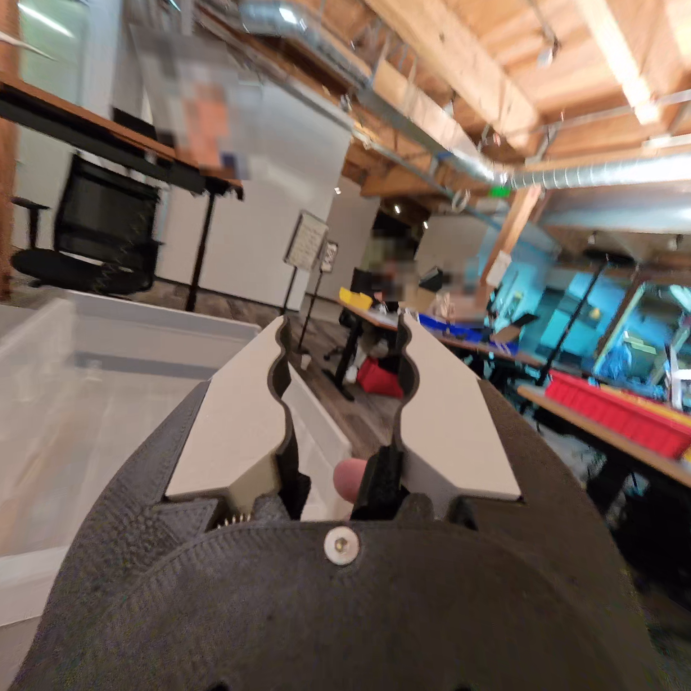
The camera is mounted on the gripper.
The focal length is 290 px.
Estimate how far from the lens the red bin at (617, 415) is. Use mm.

That's 999 millimetres.

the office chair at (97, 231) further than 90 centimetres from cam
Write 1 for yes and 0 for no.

1

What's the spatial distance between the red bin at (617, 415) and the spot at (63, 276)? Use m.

It's about 2.453 metres.

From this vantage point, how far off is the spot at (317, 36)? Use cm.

Maybe 250.3 centimetres.

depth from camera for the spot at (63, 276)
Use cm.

Depth: 144.2 centimetres.

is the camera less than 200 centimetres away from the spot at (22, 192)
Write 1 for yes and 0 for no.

0

